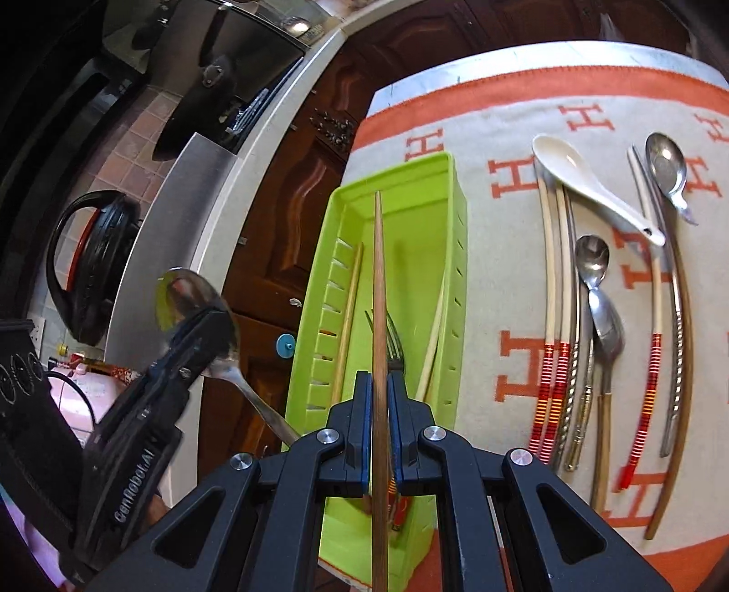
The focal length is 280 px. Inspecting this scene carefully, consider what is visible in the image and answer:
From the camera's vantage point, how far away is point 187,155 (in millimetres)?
292

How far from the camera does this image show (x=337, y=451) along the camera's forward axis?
76mm

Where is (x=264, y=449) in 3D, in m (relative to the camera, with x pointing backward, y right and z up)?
(-0.358, -0.167, -0.204)

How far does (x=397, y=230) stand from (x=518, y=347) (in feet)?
0.48

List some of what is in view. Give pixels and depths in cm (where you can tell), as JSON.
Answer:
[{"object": "fork", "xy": [394, 337], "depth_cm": 20.9}, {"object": "green tray", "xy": [451, 255], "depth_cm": 15.3}, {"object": "white ceramic spoon", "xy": [588, 187], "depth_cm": 14.7}, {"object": "wooden chopstick", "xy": [378, 283]}, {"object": "H-patterned cloth", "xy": [515, 292], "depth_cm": 16.9}]

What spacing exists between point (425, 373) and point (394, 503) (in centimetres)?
9.9

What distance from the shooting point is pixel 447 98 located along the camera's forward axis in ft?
0.86

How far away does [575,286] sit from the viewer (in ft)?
0.47

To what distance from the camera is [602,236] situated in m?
0.14

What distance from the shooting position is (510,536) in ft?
0.17

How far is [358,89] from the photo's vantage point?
0.56m

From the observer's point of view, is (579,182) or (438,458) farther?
(579,182)

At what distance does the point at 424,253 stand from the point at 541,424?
0.497ft

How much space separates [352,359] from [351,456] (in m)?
0.16

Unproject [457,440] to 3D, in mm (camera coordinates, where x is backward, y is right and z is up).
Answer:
(-77, 25, -39)

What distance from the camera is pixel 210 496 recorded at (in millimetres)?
52

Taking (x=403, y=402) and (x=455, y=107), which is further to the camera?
(x=455, y=107)

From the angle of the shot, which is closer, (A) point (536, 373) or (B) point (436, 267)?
(A) point (536, 373)
